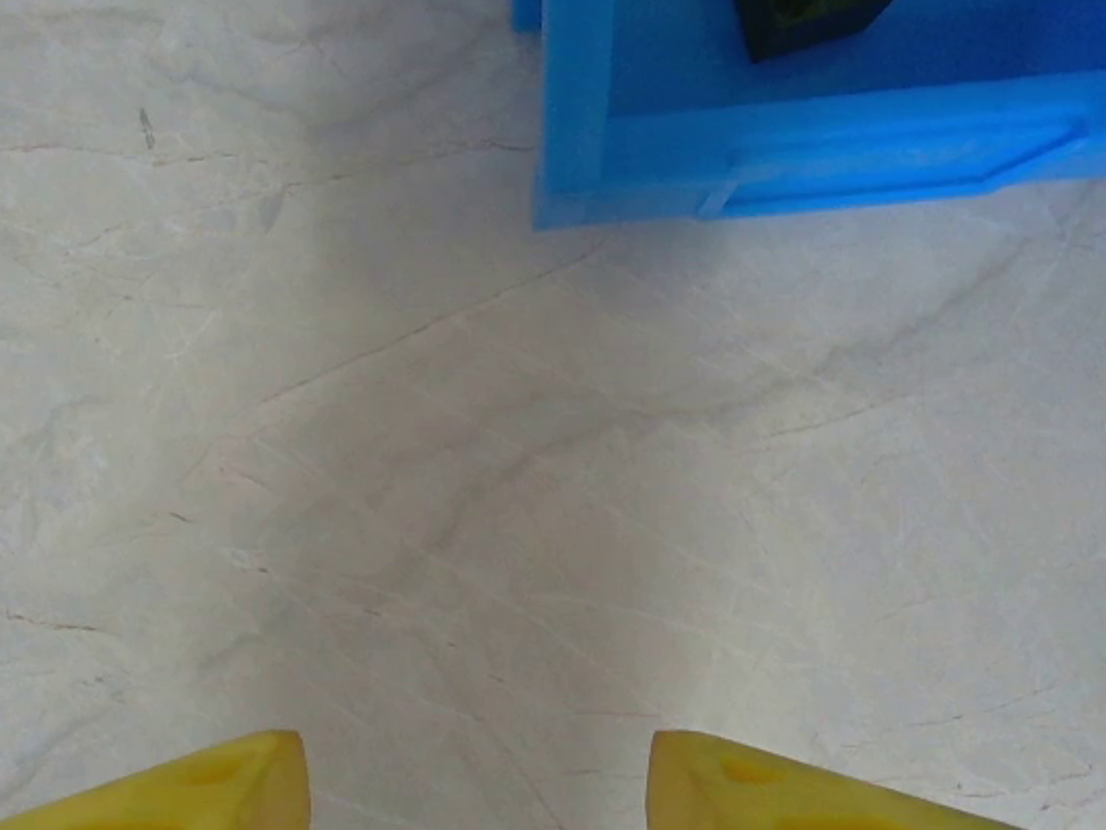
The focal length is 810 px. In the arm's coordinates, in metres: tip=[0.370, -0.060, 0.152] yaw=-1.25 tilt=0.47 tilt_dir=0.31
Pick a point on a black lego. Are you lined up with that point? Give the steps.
Black lego: pixel (812, 5)
Spot straight below the gripper: (471, 604)
Gap right in the picture ≈ 0.086 m
Gap up in the picture ≈ 0.152 m
Picture right, in the arm's axes = (cos(yaw), sin(yaw)) = (cos(-1.25), sin(-1.25)) = (0.315, -0.949)
Picture up, in the arm's axes = (-sin(yaw), cos(yaw)) = (0.949, 0.315)
Move = gap right × picture right + gap up × picture up = 0.086 × (0.315, -0.949) + 0.152 × (0.949, 0.315) = (0.171, -0.034) m
Goal = tip + move = (0.370, -0.060) + (0.171, -0.034) = (0.541, -0.094) m
Distance to move = √(0.171² + (-0.034)²) = 0.174 m
Lined up (within 0.02 m)? 0.174 ≥ 0.02, so no
